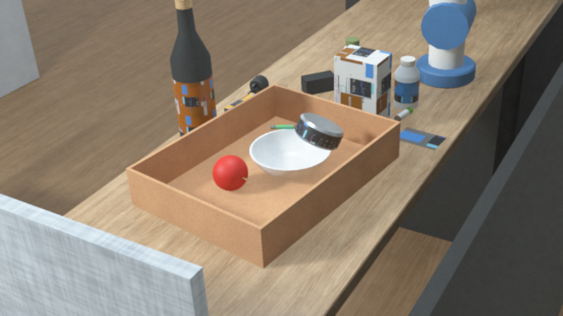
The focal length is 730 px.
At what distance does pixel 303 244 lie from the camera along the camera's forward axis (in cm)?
116.3

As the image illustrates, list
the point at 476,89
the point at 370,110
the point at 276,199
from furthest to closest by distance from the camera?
the point at 476,89
the point at 370,110
the point at 276,199

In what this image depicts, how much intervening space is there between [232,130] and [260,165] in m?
0.169

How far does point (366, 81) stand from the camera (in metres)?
1.394

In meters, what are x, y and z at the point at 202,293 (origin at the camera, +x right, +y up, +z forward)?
(-0.075, -0.129, 0.697)

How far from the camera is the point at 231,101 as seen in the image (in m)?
1.611

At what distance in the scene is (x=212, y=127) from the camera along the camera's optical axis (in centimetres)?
138.1

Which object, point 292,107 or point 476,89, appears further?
point 476,89

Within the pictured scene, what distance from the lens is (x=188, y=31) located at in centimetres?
131.7

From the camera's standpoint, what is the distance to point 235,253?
1145 mm

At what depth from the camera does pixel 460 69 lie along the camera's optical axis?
5.298 ft

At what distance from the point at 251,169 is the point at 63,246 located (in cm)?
62.8

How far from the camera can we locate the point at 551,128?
122.0 cm

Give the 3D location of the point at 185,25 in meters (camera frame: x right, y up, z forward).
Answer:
(-0.173, 0.239, 1.311)

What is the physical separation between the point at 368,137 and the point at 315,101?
13.1cm

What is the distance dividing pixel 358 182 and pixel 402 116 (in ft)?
0.894

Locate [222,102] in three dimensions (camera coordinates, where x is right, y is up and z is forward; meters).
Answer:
(-0.129, 0.122, 1.607)

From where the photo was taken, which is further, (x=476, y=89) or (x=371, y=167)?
(x=476, y=89)

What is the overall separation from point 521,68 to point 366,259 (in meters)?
1.508

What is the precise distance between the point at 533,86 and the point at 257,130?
1327 millimetres

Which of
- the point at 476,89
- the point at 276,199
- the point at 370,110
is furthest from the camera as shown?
the point at 476,89

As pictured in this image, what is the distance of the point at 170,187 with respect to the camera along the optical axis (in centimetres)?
118.4
